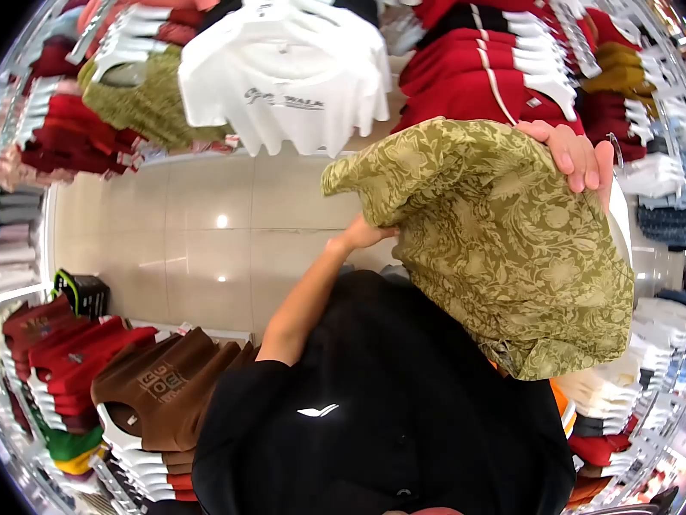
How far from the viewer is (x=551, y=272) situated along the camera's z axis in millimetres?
186

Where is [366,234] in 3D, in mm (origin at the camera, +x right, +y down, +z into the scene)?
(48, -47, 535)

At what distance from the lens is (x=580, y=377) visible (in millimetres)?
633

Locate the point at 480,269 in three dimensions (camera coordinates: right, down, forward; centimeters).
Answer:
(14.6, 1.2, 25.8)

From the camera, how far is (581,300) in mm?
192

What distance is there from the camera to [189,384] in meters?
0.662

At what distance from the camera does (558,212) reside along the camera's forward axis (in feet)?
0.520

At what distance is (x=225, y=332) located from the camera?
4.653ft

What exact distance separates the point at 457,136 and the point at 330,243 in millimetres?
407

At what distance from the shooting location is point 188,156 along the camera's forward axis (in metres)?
1.353

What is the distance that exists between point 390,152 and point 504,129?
8.8 centimetres

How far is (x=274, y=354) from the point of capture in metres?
0.367

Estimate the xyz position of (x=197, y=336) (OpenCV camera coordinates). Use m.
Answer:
(-0.609, 0.322, 0.950)

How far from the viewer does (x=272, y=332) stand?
39.3cm
